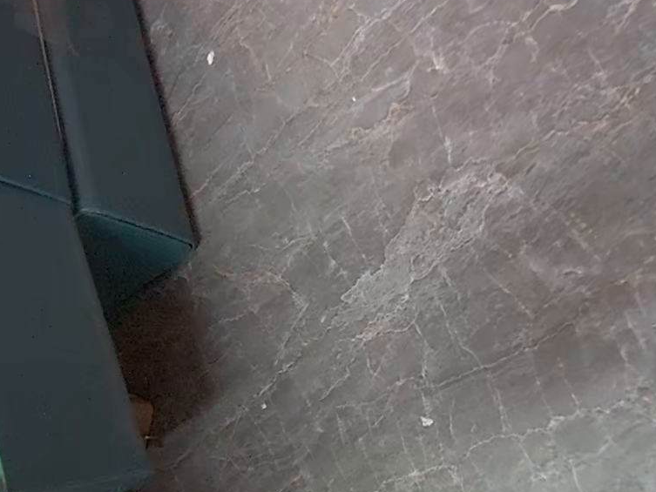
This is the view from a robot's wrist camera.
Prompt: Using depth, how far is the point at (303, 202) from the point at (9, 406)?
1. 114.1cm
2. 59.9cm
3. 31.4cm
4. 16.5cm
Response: 4

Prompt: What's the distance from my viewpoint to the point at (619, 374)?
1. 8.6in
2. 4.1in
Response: 1

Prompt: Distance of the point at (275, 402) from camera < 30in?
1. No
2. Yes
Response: 2

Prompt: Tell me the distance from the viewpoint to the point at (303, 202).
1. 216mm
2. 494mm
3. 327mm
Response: 3

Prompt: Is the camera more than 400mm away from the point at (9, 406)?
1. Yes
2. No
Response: 2

